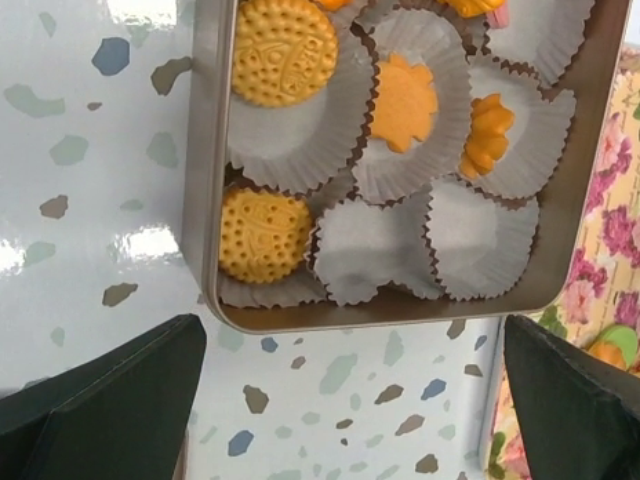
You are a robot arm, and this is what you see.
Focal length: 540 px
> Trimming the image upward from its lower edge, which of the paper cup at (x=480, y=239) or the orange cookie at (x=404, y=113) is the first to be trimmed off?
the paper cup
> Looking through the wrist camera, on which side of the gripper would you find the paper cup: left or right?
right
> Would turning the camera left reduce the error in centring the paper cup?
no
